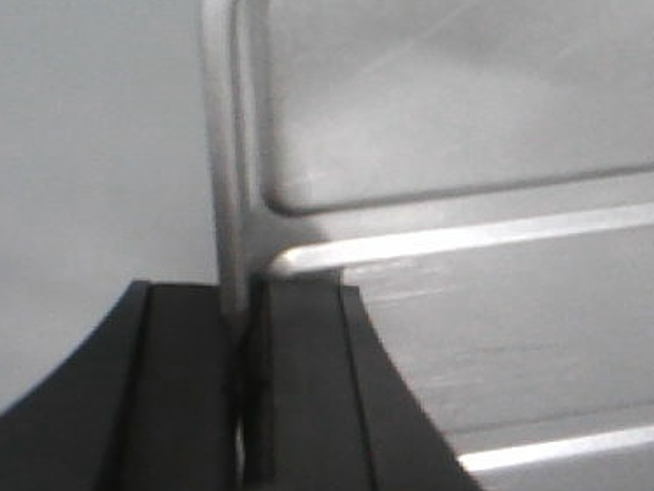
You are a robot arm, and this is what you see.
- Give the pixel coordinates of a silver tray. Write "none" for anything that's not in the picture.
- 561,93
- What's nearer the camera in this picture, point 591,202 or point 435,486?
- point 435,486
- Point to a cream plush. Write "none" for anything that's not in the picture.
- none
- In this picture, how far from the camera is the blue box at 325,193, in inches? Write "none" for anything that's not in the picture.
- none
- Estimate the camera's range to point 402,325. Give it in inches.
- roughly 5.7 inches
